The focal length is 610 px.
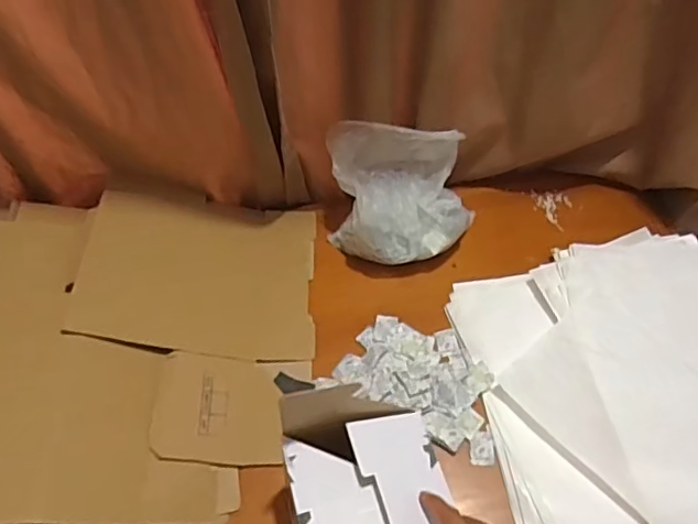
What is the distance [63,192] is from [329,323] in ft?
1.43

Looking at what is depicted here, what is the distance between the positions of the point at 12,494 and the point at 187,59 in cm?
50.6

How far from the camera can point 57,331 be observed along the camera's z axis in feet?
2.46

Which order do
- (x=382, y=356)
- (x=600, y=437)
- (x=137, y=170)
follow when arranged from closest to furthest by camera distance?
(x=600, y=437), (x=382, y=356), (x=137, y=170)

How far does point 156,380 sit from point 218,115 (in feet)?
1.16

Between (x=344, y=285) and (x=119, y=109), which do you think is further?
(x=344, y=285)

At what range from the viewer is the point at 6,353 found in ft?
2.34

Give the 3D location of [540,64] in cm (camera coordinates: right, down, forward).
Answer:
(25.8, -26.7, 80.3)

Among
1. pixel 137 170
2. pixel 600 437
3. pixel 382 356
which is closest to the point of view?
pixel 600 437

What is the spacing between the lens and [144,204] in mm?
912

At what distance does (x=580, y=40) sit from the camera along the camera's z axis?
773 mm

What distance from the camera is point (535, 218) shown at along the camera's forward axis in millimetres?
981

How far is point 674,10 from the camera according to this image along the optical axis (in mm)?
750

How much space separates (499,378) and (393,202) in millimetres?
289

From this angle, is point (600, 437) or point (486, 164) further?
point (486, 164)

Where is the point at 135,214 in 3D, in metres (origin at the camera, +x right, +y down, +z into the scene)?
(-0.303, -0.069, 0.895)

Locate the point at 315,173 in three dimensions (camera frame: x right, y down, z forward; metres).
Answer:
(-0.053, -0.141, 0.973)

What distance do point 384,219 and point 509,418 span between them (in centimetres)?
32.4

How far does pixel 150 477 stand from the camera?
0.71 m

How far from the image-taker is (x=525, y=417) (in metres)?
0.76

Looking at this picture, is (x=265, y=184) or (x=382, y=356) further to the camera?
(x=265, y=184)

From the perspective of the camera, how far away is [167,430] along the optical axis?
2.454 feet

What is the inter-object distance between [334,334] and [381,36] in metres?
0.40
